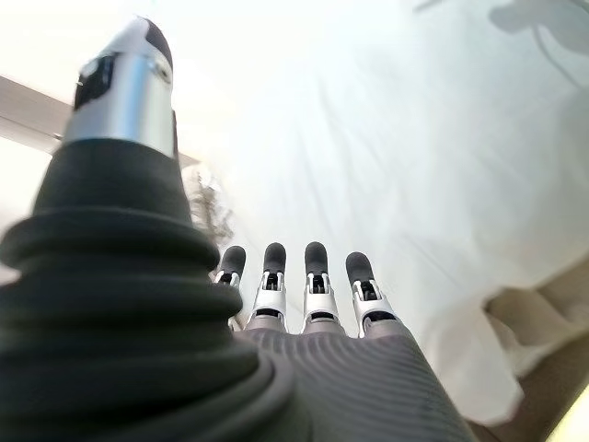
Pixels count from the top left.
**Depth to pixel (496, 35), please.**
Approx. 31.6 centimetres.

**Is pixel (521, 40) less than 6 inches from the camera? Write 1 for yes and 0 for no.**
0

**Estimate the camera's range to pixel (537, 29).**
Approx. 28.9 centimetres.

